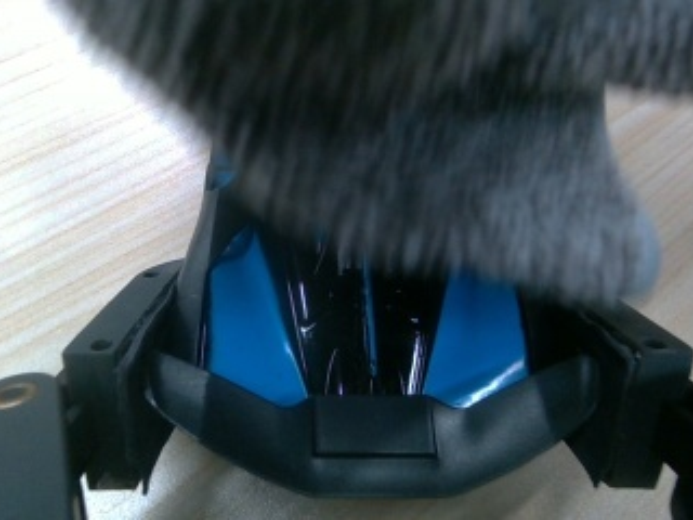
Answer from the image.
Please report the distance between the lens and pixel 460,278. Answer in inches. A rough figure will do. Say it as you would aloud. Three inches
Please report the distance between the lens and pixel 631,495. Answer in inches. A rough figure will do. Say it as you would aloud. Four inches
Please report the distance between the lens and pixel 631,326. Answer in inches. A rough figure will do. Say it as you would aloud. Three inches
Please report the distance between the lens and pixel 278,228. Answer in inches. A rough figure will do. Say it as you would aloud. Three inches
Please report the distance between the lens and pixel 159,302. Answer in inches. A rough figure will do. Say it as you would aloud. Three inches
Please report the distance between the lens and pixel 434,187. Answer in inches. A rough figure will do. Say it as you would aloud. Three inches
